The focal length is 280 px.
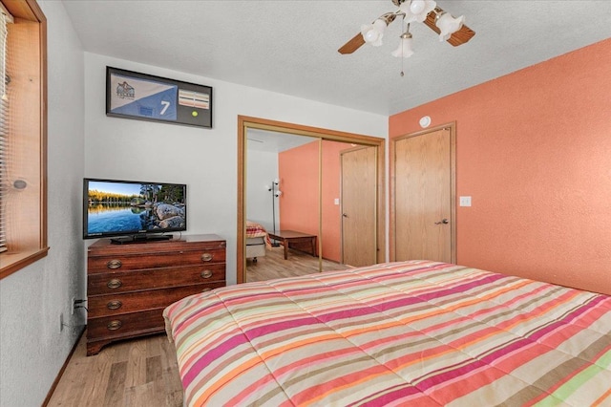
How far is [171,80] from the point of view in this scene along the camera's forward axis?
285 cm

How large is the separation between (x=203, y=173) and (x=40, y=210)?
1572mm

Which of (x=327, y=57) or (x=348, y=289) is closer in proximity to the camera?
(x=348, y=289)

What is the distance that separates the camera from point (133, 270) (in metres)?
2.21

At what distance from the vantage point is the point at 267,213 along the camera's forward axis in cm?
381

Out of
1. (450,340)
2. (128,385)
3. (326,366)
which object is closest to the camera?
(326,366)

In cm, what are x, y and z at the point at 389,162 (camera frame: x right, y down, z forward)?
(126, -60, 423)

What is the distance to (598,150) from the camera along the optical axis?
234 centimetres

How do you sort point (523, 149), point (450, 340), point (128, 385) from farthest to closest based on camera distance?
point (523, 149), point (128, 385), point (450, 340)

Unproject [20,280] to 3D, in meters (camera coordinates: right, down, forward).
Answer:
(-1.30, 0.35, 1.29)

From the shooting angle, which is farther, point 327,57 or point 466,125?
point 466,125

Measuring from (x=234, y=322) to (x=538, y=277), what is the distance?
292 centimetres

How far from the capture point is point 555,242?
2566 millimetres

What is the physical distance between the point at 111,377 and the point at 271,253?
2210 mm

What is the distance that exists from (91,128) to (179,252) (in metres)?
1.40

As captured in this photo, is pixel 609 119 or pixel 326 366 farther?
pixel 609 119

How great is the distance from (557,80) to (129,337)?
167 inches

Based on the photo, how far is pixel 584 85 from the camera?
2.40 m

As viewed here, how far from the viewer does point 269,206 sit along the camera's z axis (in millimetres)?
3824

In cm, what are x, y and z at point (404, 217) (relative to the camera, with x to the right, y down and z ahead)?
(140, 20, 402)

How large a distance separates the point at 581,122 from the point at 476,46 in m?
1.11

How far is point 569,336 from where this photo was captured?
994mm

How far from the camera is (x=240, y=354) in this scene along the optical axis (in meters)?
0.86
